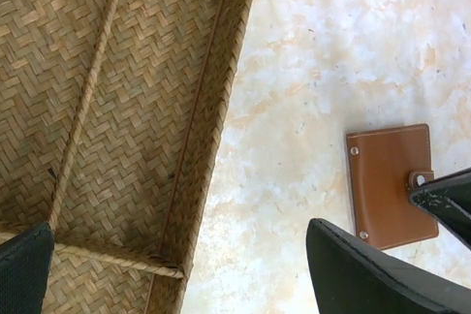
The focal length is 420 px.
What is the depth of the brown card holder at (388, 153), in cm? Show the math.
Real span ~ 10.3 cm
Opposite edges: (386, 129), (398, 245)
Span in pixels = sqrt((398 - 386)**2 + (245 - 129)**2) = 117 px
Depth = focal length * real span / span in pixels = 420 * 10.3 / 117 = 37.0 cm
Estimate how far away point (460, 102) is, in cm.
41.4
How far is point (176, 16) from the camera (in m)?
0.315
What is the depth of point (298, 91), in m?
0.351
